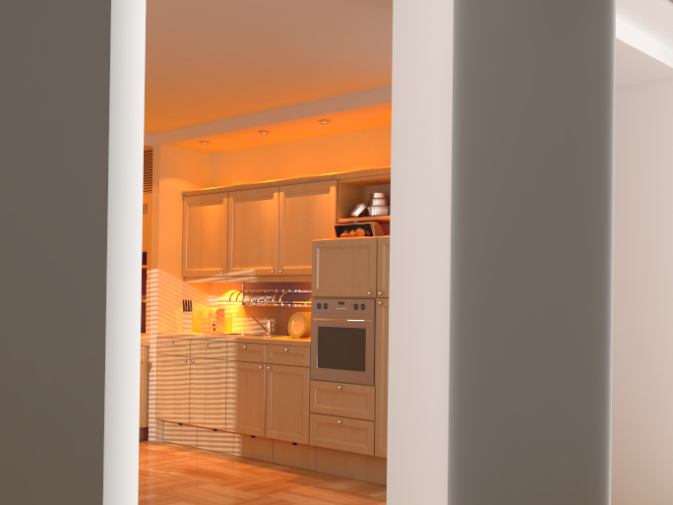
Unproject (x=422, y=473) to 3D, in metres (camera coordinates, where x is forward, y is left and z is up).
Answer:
(2.95, -0.29, -0.75)

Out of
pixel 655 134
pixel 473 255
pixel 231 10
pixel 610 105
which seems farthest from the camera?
pixel 655 134

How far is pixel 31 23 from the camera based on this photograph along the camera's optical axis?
2.26 m

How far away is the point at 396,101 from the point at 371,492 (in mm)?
3337

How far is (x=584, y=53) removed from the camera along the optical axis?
3.72 metres

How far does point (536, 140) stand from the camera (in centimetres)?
339

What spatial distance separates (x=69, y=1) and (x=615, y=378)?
4329 millimetres

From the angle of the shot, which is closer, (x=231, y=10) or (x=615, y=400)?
(x=231, y=10)

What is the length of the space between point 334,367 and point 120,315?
425 cm

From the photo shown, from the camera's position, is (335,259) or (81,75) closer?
(81,75)

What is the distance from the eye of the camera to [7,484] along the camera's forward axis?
7.39ft

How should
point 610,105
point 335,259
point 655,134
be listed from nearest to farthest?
1. point 610,105
2. point 655,134
3. point 335,259

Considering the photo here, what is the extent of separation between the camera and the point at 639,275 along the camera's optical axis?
5434mm

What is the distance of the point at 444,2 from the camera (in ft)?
9.84

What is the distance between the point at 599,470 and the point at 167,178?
494cm

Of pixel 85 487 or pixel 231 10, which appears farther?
pixel 231 10

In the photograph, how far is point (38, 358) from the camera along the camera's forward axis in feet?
7.13

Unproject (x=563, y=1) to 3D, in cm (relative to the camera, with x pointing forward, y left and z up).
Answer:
(358, -89, 99)

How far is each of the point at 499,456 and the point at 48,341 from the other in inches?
67.5

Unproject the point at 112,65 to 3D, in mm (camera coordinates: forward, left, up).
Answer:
(2028, 523, 437)

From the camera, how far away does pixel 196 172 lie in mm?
7904

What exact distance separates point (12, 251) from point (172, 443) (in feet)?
17.8

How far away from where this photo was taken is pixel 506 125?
3.22 metres
